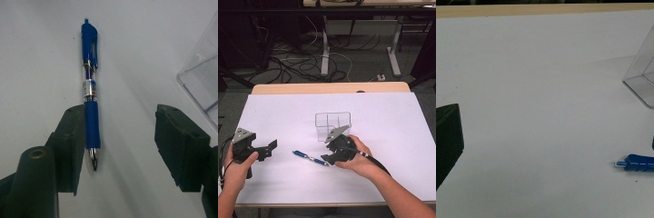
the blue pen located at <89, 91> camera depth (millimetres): 169
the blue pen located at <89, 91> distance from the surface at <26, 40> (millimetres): 91
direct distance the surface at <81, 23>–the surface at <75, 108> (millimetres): 146
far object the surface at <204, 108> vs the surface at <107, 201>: surface at <204, 108>
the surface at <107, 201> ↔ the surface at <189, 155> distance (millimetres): 90
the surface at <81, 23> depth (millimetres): 209
